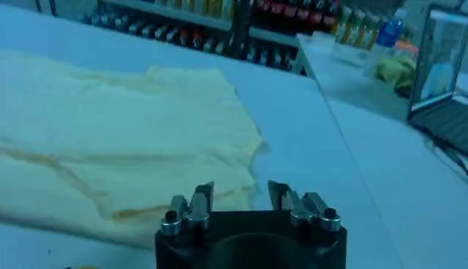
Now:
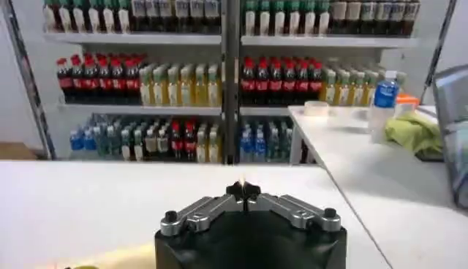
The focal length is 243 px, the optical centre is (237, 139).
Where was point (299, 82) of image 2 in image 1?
[313, 14]
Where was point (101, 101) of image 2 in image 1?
out of view
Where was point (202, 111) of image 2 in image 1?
[212, 23]
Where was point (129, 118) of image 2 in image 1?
[137, 17]
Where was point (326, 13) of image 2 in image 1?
out of view
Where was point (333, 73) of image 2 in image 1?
[349, 11]
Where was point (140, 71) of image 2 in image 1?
out of view
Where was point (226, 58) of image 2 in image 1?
out of view
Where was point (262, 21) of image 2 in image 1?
out of view
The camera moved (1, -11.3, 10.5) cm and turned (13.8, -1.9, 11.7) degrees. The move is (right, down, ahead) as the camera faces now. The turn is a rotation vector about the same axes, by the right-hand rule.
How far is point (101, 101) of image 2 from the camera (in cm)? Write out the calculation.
Match in image 1: out of view, so can't triangulate
Depth ≈ 131.4 cm
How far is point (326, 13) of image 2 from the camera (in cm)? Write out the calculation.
Match in image 1: out of view, so can't triangulate
Depth ≈ 117.4 cm
